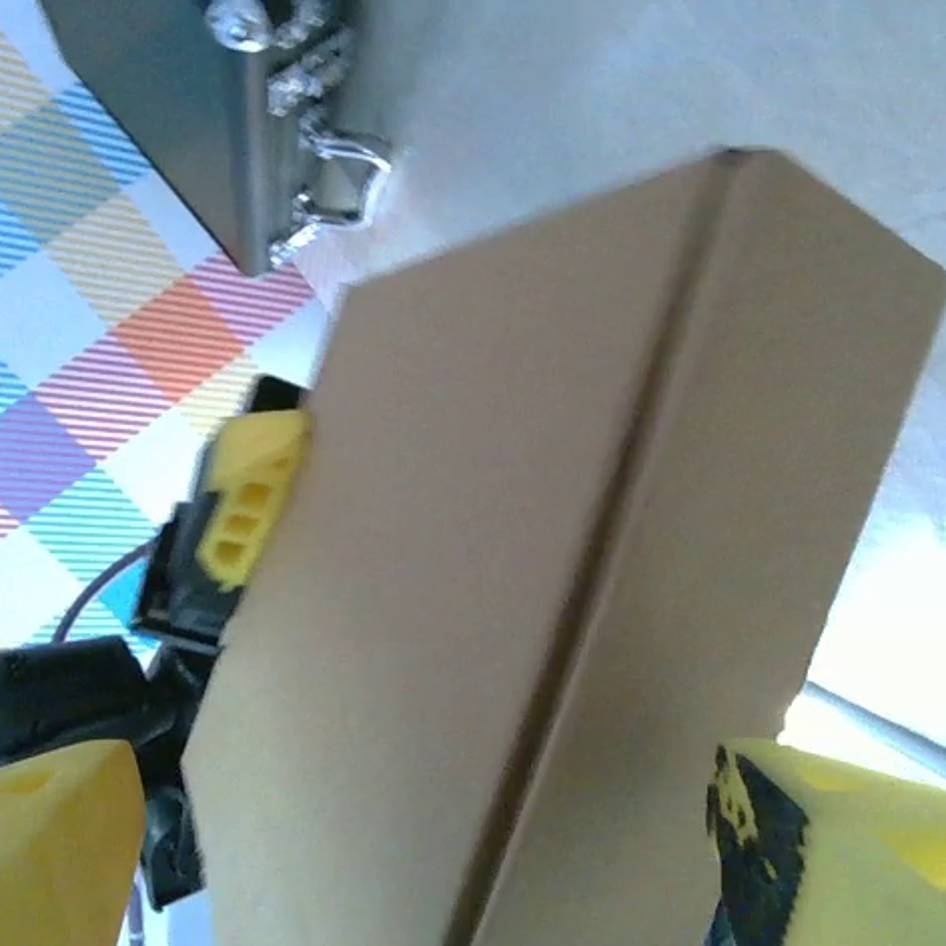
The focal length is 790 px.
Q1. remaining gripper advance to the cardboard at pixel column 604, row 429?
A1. 3 centimeters

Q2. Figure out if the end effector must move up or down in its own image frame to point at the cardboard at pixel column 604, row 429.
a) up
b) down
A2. a) up

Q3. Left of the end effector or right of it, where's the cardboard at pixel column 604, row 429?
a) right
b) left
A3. a) right

